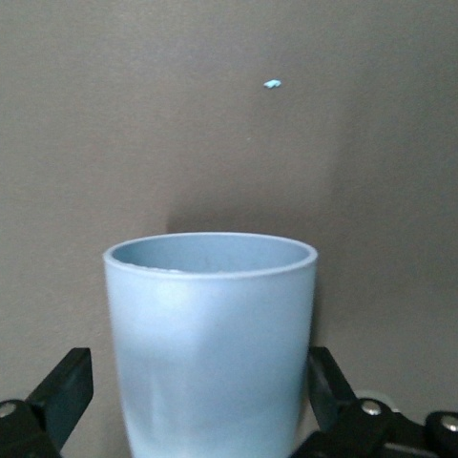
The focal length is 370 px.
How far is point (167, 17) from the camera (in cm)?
17.8
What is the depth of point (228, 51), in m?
0.18
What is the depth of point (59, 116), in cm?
18.2
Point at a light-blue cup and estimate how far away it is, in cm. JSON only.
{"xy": [211, 307], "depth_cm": 11.3}
